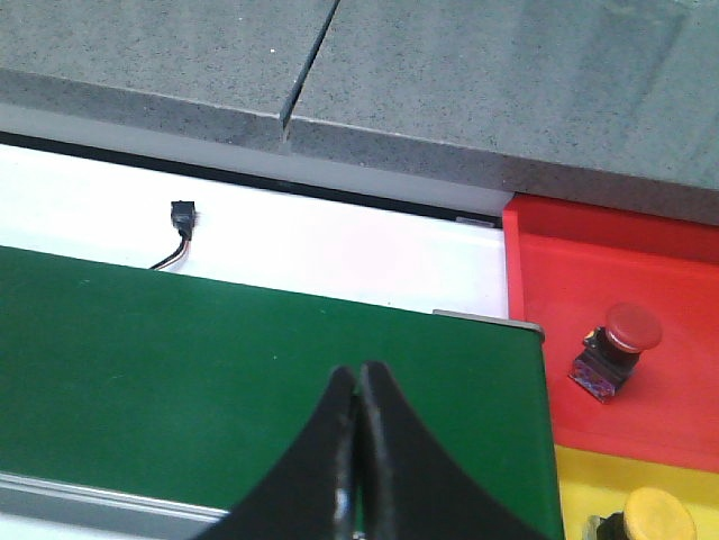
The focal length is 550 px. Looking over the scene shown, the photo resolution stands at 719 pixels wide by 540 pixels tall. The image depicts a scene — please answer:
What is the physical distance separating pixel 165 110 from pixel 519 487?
16.23 inches

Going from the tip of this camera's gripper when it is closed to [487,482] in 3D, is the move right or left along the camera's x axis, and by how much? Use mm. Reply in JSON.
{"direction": "right", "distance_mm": 70}

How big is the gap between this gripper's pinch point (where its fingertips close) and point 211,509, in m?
0.214

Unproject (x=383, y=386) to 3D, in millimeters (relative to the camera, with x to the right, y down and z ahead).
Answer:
(5, 24, 101)

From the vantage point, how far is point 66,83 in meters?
0.494

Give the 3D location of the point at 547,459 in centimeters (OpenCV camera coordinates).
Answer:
(11.2, 11.8, 32.5)

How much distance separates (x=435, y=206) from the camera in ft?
1.839

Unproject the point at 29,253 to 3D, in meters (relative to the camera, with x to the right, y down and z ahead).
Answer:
(-0.226, -0.002, 0.386)

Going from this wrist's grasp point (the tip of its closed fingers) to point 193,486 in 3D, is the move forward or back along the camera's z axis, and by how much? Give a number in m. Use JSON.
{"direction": "forward", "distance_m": 0.179}

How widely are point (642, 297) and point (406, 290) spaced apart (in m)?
0.217

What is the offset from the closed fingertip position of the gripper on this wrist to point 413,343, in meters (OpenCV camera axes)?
(0.036, 0.026, 0.251)

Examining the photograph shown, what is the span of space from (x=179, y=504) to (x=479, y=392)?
18.5 centimetres

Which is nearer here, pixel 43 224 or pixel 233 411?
pixel 233 411

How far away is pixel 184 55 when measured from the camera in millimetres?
536

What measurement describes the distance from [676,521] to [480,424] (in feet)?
0.365

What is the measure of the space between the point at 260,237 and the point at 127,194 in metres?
0.140

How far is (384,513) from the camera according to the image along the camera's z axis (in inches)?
2.60

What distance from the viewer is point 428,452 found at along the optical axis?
79 millimetres

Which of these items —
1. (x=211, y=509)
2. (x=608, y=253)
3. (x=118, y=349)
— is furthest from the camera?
(x=608, y=253)

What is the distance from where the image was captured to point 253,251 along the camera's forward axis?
1.642 feet

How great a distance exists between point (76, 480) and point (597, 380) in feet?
1.154

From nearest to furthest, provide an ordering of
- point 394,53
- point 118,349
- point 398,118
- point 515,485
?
point 515,485
point 118,349
point 398,118
point 394,53

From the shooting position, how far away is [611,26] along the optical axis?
2.216ft

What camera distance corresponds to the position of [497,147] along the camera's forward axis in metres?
0.482

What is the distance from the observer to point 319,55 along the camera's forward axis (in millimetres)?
564

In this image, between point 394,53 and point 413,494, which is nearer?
point 413,494
